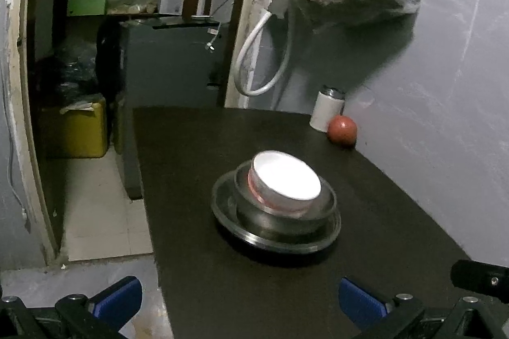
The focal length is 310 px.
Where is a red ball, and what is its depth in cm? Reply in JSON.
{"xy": [341, 129], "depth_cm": 64.4}
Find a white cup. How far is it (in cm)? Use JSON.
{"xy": [326, 108], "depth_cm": 69.0}
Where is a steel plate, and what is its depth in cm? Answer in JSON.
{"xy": [273, 244], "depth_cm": 31.8}
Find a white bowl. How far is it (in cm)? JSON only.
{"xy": [286, 179], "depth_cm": 34.6}
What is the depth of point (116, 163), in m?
1.739
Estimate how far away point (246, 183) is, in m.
0.352
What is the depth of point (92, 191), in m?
1.533
